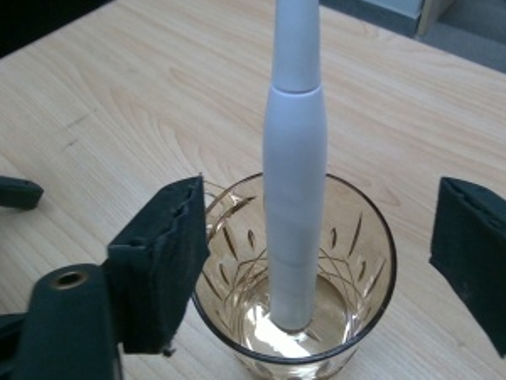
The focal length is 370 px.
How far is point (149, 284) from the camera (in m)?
0.066
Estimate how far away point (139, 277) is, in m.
0.066
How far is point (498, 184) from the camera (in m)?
0.272
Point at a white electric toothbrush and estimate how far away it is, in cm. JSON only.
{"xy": [296, 122], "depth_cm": 11.7}
